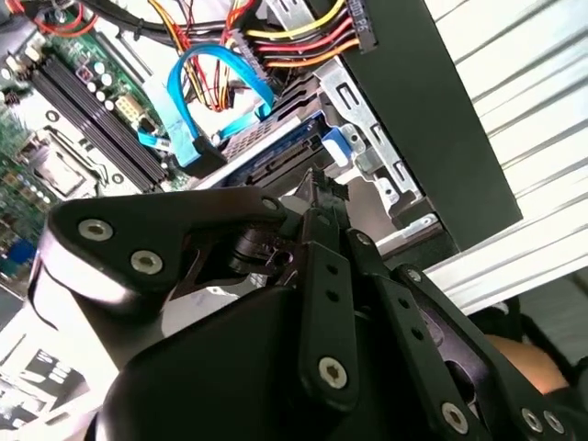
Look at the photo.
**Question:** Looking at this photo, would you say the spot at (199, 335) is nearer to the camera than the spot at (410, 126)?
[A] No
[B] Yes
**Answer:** B

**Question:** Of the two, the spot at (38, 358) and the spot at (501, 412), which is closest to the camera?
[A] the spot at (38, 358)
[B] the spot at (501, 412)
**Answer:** B

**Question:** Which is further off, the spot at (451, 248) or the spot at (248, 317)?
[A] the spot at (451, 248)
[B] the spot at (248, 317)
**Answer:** A

